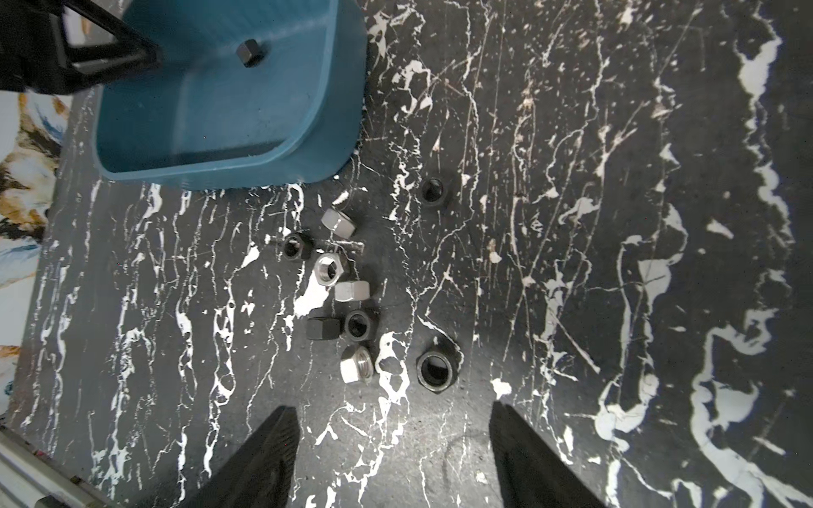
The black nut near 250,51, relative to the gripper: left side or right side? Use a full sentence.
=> Compared with the jaws, the black nut near 250,51 is off to the left.
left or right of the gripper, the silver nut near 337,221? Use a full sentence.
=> Measured against the claw, the silver nut near 337,221 lies left.
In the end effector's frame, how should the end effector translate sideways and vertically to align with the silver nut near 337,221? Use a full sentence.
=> Aligning the claw with the silver nut near 337,221 in the gripper's own frame takes 42 millimeters left and 20 millimeters up.
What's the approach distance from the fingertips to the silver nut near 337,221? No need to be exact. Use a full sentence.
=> Along the tool axis, the silver nut near 337,221 sits beyond the tool tip by 125 millimeters.
